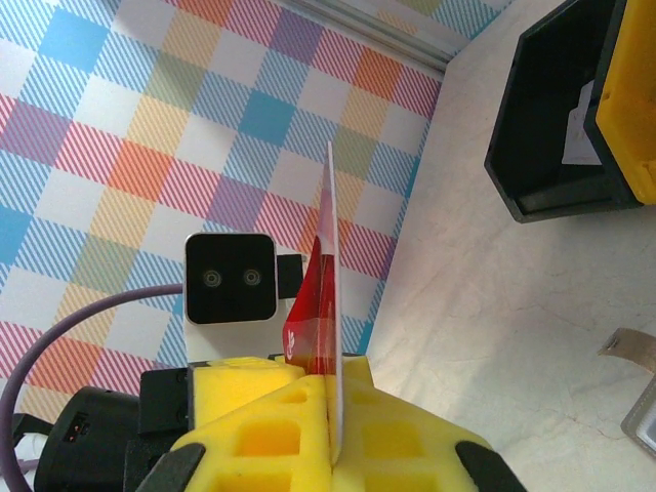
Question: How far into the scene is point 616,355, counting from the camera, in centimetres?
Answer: I'd say 26.0 cm.

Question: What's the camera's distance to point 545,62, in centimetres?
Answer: It's about 38.7 cm away.

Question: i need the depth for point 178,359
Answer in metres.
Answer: I'd say 0.699 m.

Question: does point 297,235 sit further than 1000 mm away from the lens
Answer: no

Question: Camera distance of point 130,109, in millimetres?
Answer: It's about 705 mm away.

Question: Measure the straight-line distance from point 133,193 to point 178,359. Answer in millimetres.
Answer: Roughly 300 mm.

